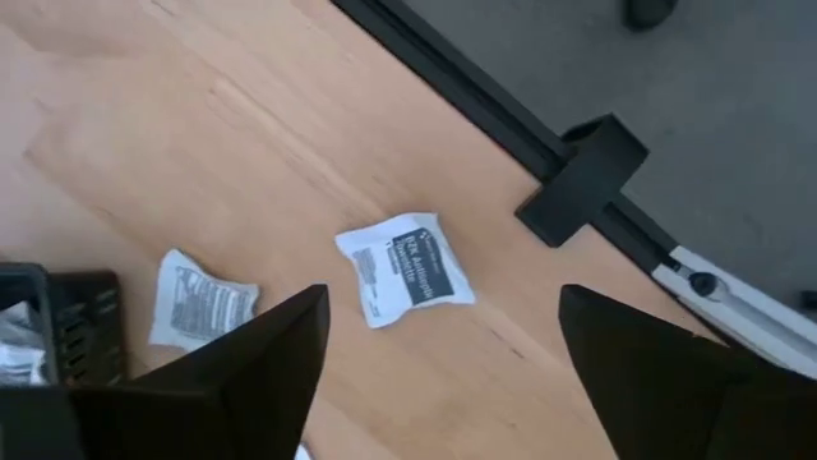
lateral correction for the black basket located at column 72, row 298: left
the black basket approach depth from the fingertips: 1.9 inches
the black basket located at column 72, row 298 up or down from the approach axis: down
